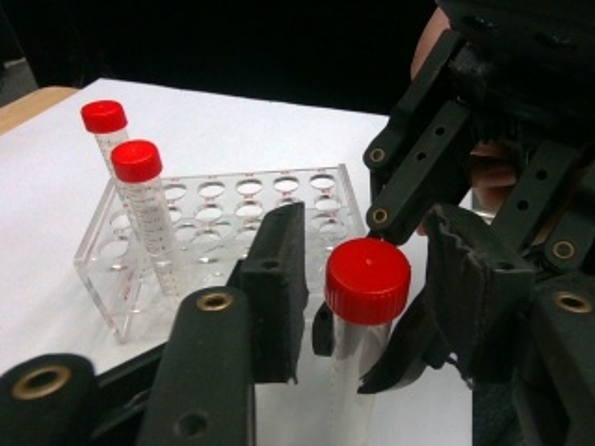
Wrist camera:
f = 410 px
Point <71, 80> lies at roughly 1387 millimeters from the camera.
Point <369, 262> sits 98 millimeters from the camera.
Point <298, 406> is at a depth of 226 millimeters.
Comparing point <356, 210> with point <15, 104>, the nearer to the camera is point <356, 210>.
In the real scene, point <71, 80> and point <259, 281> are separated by 1578 millimeters, point to point.
